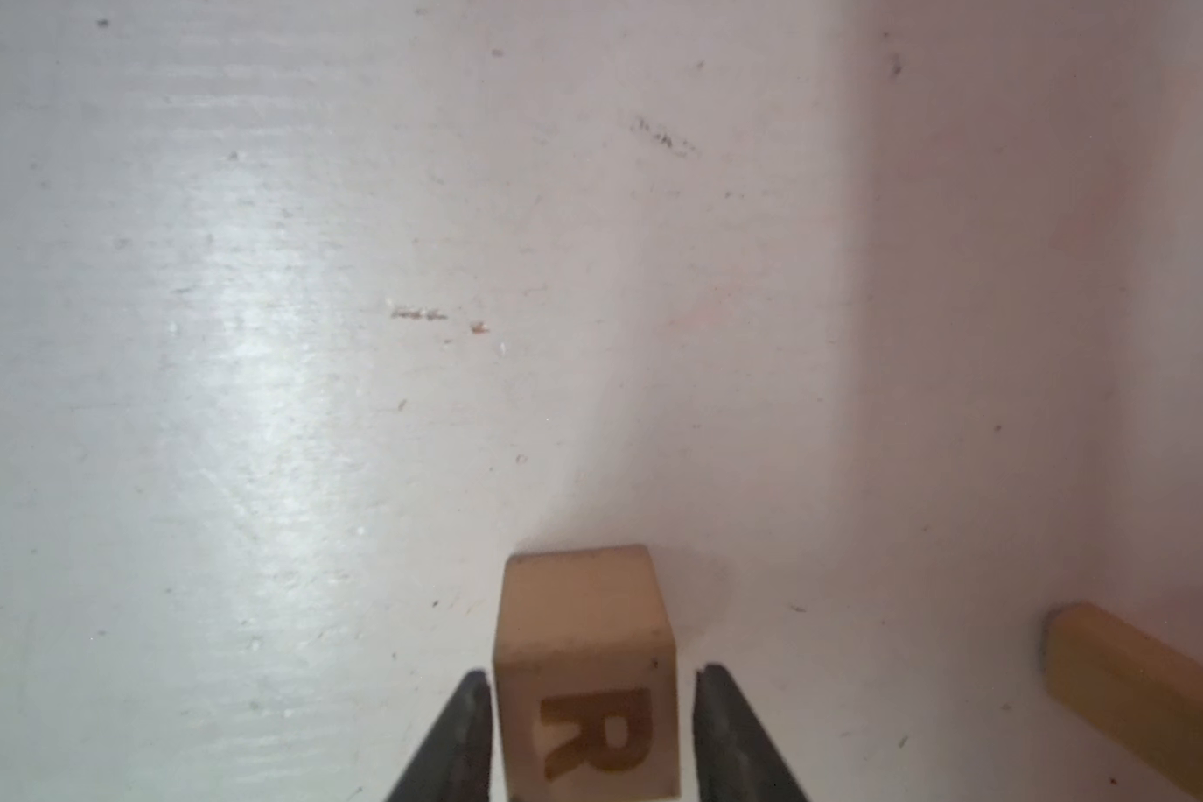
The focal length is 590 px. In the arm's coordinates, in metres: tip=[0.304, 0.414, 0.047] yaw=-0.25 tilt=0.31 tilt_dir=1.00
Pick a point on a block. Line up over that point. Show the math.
Block: pixel (585, 642)
Spot straight below the gripper: (608, 702)
Gap right in the picture ≈ -0.004 m
Gap up in the picture ≈ 0.012 m
Picture right, in the arm's axes = (cos(yaw), sin(yaw)) = (cos(-0.25), sin(-0.25)) = (0.969, -0.247)
Picture up, in the arm's axes = (-sin(yaw), cos(yaw)) = (0.247, 0.969)
Move = gap right * picture right + gap up * picture up = -0.004 * (0.969, -0.247) + 0.012 * (0.247, 0.969) = (-0.001, 0.013) m
Target = tip + move = (0.304, 0.414) + (-0.001, 0.013) = (0.303, 0.427) m
Length of the move = sqrt((-0.001)^2 + 0.013^2) = 0.013 m
Lined up already (within 0.02 m)? 0.013 < 0.02, so yes
